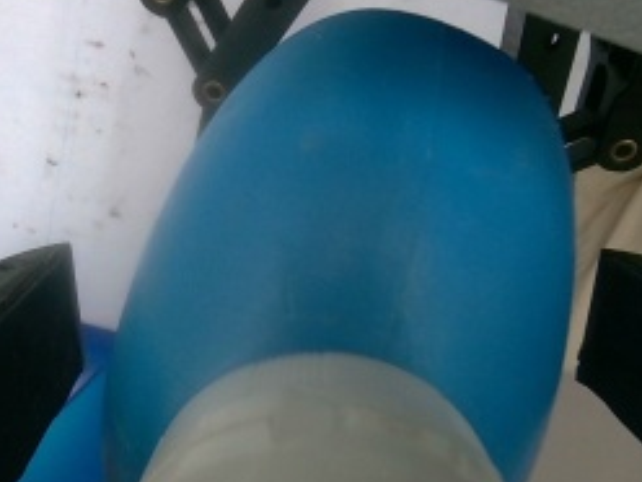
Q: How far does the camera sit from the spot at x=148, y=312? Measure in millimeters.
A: 73 mm
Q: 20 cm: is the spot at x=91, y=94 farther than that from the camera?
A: Yes
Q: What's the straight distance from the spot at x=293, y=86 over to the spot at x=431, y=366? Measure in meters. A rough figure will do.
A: 0.04 m
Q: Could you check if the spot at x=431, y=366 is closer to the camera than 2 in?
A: No
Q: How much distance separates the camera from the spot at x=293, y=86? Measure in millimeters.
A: 74 mm
